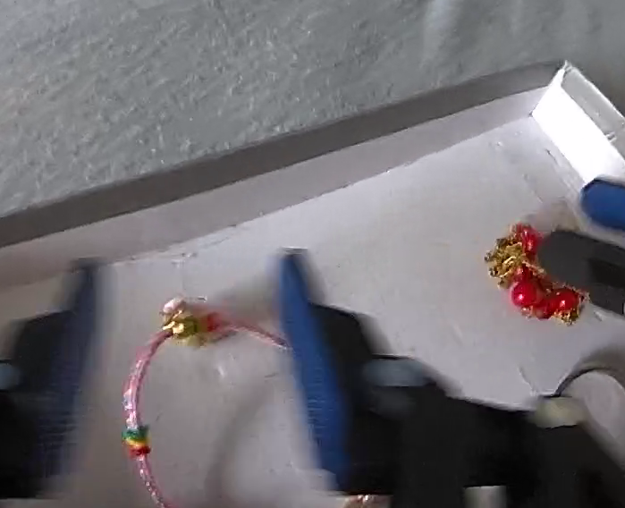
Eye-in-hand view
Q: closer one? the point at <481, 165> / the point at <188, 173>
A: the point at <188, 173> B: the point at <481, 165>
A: A
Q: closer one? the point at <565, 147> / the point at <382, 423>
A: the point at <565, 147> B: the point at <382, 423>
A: B
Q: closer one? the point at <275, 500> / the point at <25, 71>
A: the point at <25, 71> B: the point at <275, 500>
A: B
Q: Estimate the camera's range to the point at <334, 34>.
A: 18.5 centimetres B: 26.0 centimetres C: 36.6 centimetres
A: B
